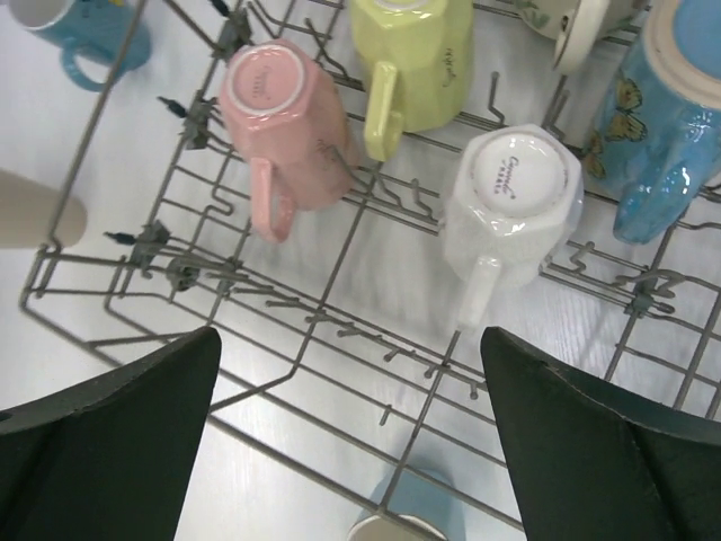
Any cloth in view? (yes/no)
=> no
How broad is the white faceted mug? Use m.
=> ~0.097 m
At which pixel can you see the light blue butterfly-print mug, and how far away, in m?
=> (665, 147), 0.226 m
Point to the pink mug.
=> (282, 118)
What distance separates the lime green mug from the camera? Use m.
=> ~0.260 m
